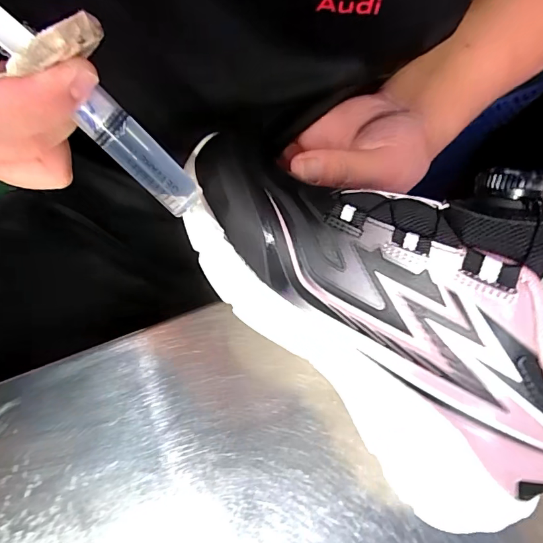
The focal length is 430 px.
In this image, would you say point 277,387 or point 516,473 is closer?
point 516,473

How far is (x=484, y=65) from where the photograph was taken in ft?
0.971

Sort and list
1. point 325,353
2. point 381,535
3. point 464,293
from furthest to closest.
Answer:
point 381,535 → point 325,353 → point 464,293

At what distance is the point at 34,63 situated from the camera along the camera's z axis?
0.136m

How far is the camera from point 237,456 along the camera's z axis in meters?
0.253

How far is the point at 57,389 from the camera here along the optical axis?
26.7 cm

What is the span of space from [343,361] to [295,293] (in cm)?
4.1

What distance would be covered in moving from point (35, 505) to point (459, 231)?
27.2 cm

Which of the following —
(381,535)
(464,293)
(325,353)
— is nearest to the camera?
(464,293)

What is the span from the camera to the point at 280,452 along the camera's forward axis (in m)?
0.254

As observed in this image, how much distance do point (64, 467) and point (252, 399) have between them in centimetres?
12.2

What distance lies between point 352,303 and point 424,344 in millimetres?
34

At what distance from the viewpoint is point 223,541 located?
23.5 centimetres

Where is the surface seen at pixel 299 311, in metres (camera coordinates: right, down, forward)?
(0.013, 0.019, 0.203)

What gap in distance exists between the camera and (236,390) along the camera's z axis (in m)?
0.272

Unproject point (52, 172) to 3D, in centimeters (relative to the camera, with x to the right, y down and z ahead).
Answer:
(-9.7, -4.3, 18.9)

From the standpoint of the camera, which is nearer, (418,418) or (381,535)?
(418,418)

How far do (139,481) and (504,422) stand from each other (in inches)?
7.74

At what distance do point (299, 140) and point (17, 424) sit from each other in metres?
0.258

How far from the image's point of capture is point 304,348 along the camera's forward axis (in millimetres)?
212

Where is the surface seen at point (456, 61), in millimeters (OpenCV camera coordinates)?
(116, -132, 294)

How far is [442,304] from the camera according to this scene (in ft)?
0.583

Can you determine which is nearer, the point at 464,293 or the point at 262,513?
the point at 464,293
